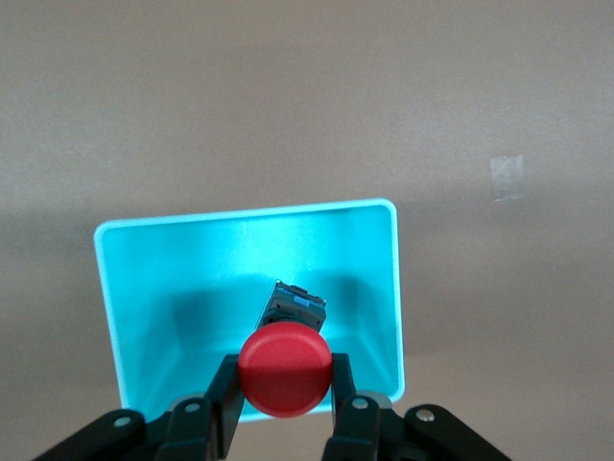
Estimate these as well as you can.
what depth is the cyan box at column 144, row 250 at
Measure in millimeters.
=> 211 millimeters
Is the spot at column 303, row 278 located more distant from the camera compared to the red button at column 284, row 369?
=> yes
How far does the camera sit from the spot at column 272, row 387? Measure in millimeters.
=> 150 millimeters
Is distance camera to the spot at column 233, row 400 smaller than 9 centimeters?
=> no
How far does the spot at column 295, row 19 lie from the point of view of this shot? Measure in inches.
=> 9.3 inches
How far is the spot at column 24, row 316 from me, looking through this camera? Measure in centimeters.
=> 24.6 centimeters
